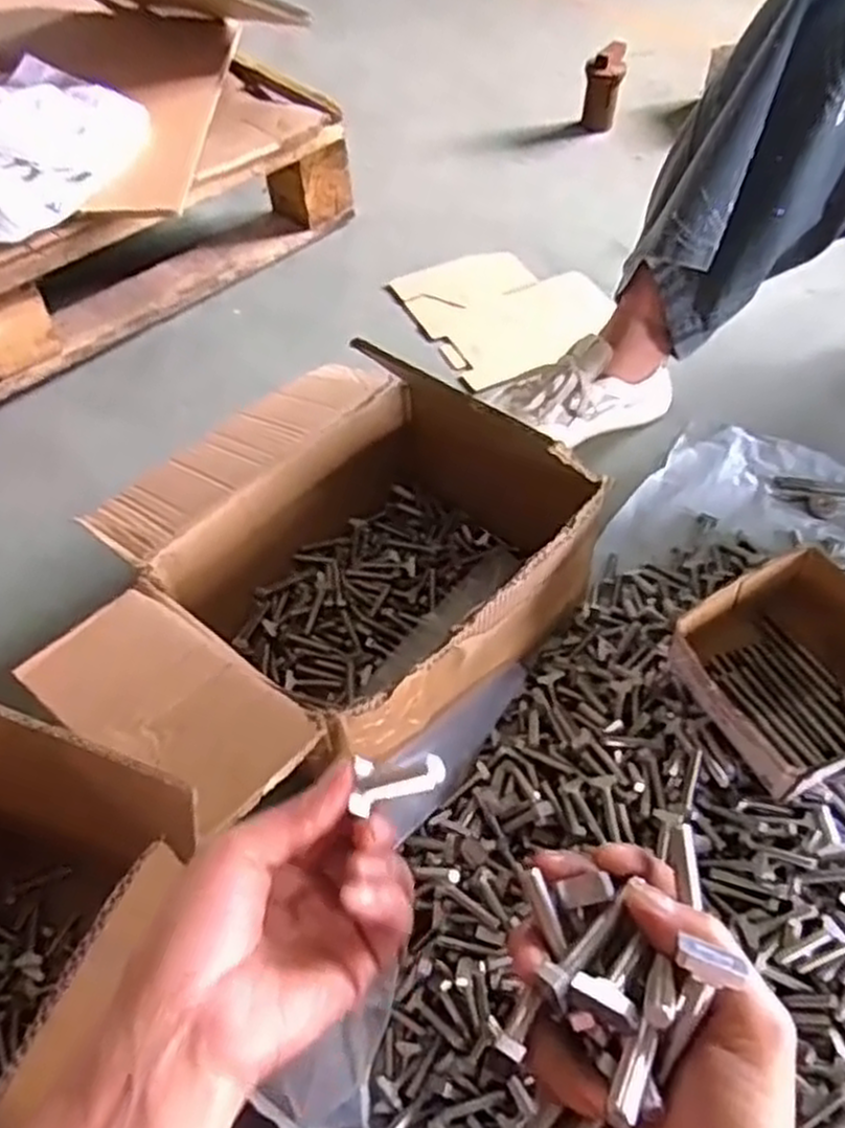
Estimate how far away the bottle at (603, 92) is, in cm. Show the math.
Edge pixels: (609, 43), (602, 133)
Physical size ≈ 15.5 cm
Size in pixels = √((609 - 602)² + (133 - 43)²) = 90 px
Focal length ≈ 820 px
Depth = focal length · physical size / size in pixels = 820 · 15.5 / 90 = 141.2 cm
